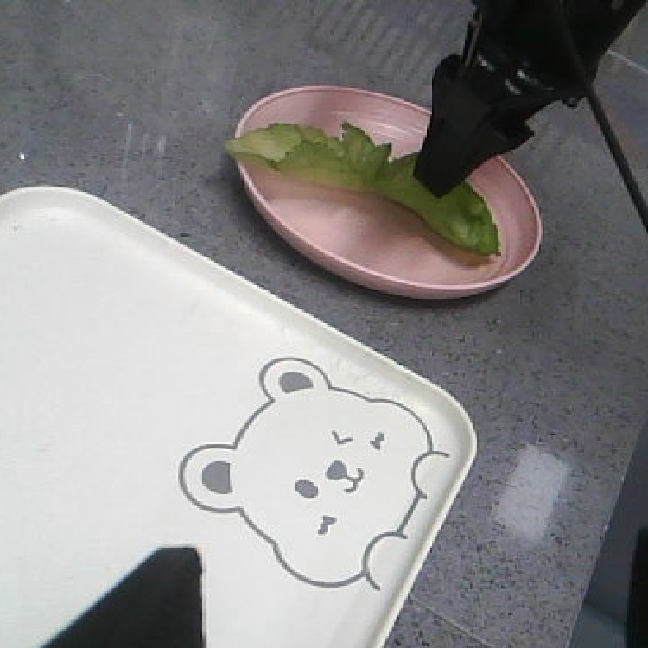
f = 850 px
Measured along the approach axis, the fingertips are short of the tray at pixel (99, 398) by twenty-five centimetres.
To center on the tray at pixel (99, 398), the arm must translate left.
